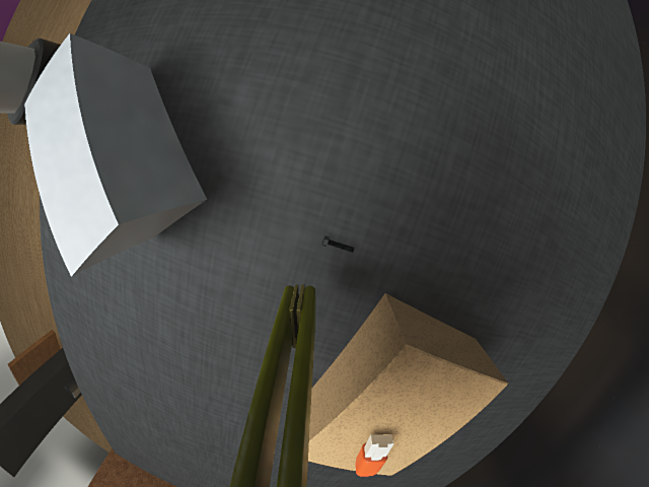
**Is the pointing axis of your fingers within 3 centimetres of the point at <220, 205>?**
no

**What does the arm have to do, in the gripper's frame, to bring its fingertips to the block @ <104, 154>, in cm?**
6.7 centimetres left, then 6.4 centimetres up, then 2.0 centimetres back

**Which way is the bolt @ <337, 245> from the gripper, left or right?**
right

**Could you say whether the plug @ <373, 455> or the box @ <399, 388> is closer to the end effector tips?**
the box

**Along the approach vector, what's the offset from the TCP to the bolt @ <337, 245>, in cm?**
3.2 centimetres

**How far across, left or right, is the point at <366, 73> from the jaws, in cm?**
3.0 centimetres right

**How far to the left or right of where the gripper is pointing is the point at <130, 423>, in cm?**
24.2 centimetres left

